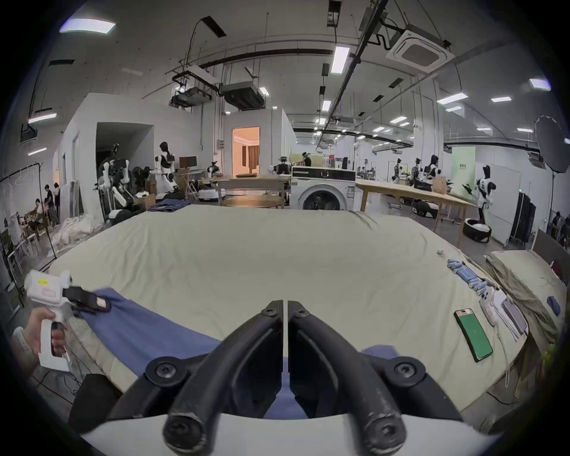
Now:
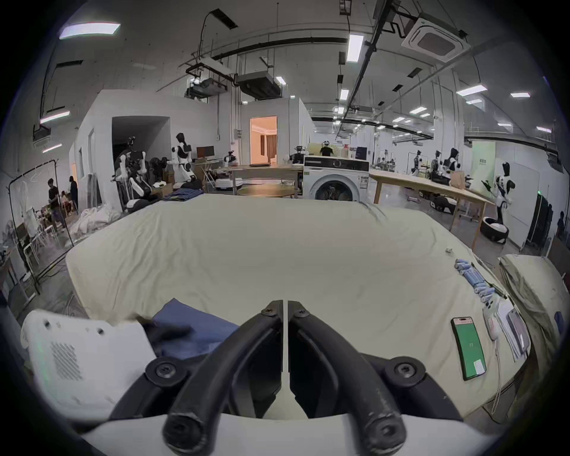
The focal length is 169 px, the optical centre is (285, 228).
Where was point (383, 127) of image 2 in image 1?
[363, 137]
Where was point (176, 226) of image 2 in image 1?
[167, 237]
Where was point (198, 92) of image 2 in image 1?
[183, 100]
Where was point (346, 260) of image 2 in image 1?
[350, 267]
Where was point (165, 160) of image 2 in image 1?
[148, 169]
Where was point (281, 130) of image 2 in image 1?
[263, 141]
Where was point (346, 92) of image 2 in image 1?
[328, 103]
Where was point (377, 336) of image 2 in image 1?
[393, 334]
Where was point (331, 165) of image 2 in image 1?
[318, 176]
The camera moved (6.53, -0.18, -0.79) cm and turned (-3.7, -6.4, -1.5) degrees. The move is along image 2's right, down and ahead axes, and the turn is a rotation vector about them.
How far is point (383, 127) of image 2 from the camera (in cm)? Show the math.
Match in image 1: (363, 137)
Lens distortion: too large to triangulate
Depth by eye ≈ 632.0 cm
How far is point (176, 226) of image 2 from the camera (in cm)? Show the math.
Match in image 1: (167, 237)
Lens distortion: too large to triangulate
Depth by eye ≈ 68.5 cm
